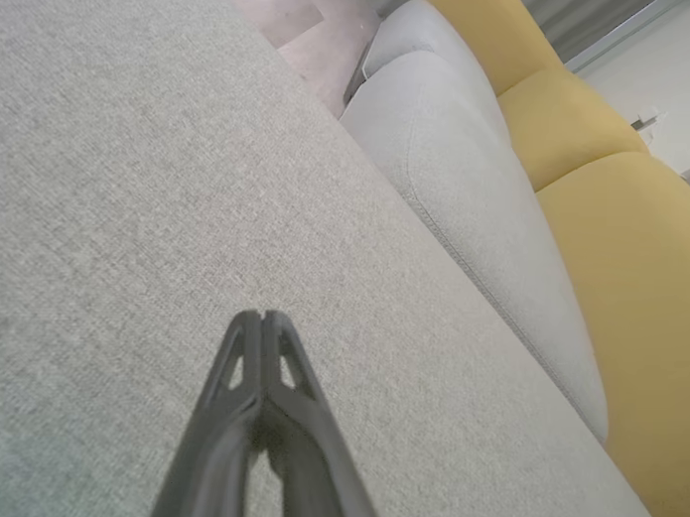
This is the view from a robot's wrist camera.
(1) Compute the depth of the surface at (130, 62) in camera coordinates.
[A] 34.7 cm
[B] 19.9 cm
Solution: [B]
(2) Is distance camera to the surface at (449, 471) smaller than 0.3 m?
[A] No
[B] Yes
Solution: [B]
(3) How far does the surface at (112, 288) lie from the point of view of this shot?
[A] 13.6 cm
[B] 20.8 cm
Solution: [A]
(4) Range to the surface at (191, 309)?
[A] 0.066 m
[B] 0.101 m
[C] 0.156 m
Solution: [C]
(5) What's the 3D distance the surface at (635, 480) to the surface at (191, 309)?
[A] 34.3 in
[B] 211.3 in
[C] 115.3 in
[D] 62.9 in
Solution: [A]
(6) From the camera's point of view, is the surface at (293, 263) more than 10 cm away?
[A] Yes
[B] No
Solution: [A]
